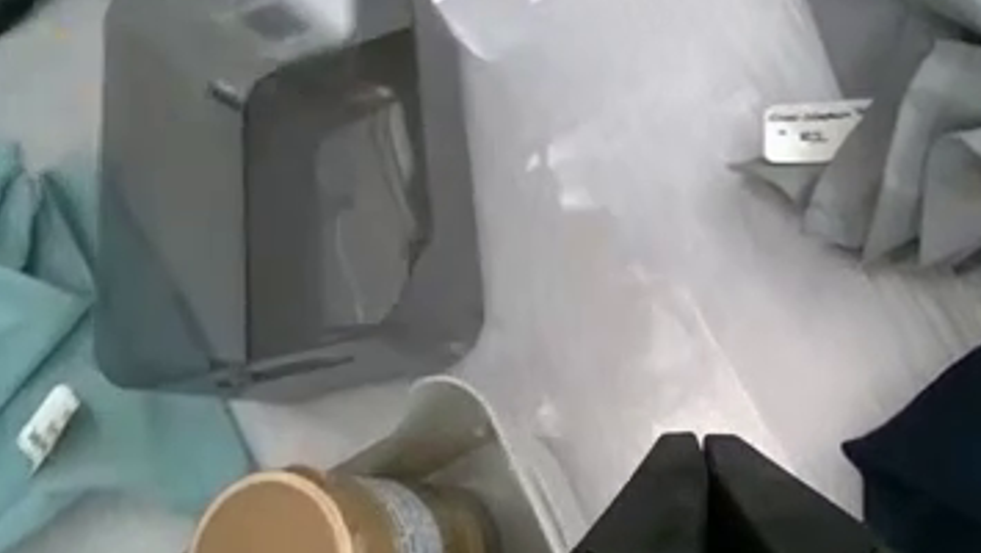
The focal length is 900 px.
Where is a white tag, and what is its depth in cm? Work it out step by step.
Pixel: (808, 131)
Opposite edges: (764, 131), (849, 131)
Size in the image = 849 - 764 = 85 px
Actual size ≈ 3.4 cm
Distance = focal length · actual size / size in the image = 900 · 3.4 / 85 = 36.0 cm
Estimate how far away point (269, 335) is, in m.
0.425
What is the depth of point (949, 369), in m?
0.326
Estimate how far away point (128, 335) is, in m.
0.384
